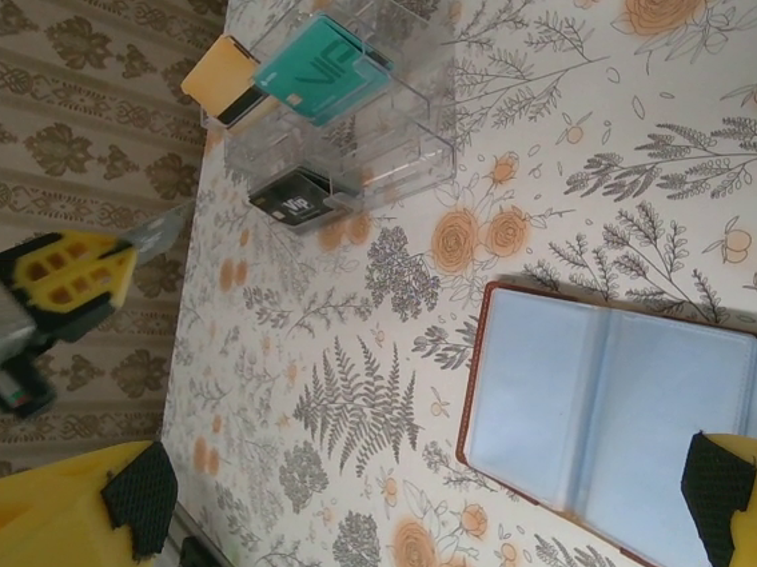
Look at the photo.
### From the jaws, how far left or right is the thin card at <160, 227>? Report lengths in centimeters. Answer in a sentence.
The lateral offset of the thin card at <160, 227> from the gripper fingertips is 18.0 cm to the left.

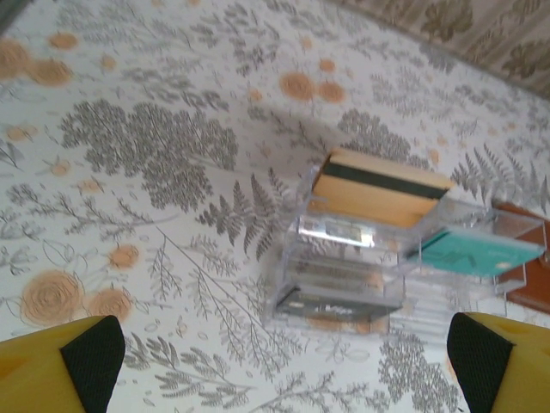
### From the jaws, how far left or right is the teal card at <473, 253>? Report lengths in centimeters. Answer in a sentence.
The lateral offset of the teal card at <473, 253> from the gripper fingertips is 14.9 cm to the right.

